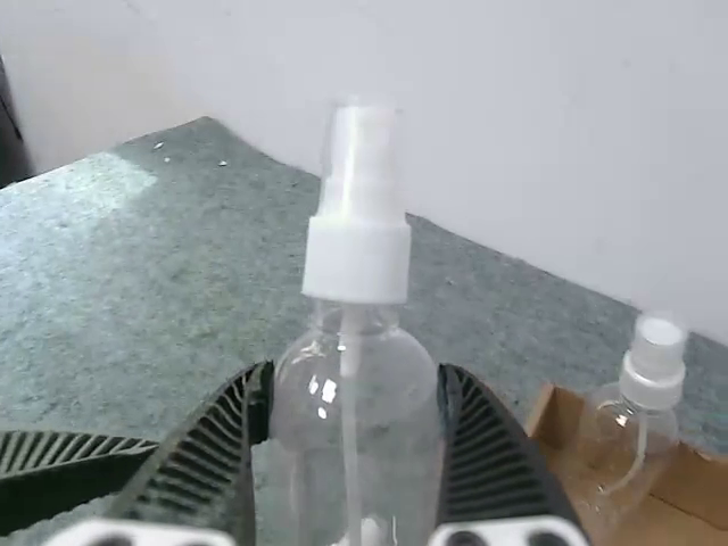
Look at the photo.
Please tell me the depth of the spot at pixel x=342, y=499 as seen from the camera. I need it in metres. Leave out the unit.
0.122
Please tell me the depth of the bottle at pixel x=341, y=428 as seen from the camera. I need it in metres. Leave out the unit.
0.118
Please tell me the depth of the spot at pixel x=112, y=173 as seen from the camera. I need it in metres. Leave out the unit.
0.564
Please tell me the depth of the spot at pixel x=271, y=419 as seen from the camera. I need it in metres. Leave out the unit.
0.122
